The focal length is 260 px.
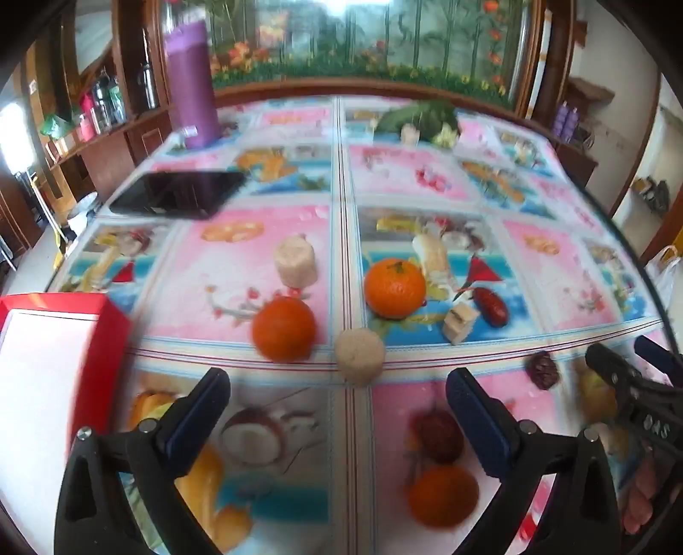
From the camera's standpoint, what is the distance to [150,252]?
0.590 ft

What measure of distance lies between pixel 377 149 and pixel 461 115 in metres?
0.273

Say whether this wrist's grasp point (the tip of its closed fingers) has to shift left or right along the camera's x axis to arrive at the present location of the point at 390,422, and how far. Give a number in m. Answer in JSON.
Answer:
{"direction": "right", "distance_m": 0.026}

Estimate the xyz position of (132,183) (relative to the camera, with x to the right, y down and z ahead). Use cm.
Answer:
(-25.4, -13.8, 23.0)

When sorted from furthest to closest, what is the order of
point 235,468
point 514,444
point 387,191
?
point 387,191, point 235,468, point 514,444

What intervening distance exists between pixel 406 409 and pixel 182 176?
301mm

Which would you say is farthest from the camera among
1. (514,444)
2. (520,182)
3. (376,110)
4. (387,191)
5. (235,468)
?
(376,110)

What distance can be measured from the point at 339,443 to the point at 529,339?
142mm

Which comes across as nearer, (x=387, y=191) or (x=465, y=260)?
(x=465, y=260)

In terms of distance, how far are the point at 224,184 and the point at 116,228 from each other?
132mm

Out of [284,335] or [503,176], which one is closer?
[284,335]

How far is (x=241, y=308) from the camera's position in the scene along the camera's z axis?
152 millimetres

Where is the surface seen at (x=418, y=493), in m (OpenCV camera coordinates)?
(0.034, 0.084, 0.083)

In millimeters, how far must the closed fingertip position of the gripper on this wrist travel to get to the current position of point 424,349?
50

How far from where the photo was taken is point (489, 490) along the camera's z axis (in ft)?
0.291

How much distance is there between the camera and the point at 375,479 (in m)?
0.098

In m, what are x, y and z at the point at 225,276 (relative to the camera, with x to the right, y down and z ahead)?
(-0.076, -0.012, 0.167)

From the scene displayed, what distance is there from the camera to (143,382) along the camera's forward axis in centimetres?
11.7

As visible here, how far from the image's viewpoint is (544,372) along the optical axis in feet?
0.380

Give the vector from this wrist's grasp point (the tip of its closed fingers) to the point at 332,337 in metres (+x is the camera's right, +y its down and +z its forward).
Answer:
(-0.002, -0.011, 0.013)

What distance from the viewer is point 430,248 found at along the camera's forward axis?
19.0 cm

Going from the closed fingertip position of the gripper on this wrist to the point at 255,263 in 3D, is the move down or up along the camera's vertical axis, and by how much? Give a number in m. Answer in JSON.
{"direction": "up", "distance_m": 0.056}

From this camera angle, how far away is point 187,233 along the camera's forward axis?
0.193 meters

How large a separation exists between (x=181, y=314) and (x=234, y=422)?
7.9 centimetres

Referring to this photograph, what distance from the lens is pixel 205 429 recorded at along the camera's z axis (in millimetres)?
78

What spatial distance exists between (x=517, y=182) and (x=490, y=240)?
0.207 metres

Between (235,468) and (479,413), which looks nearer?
(479,413)
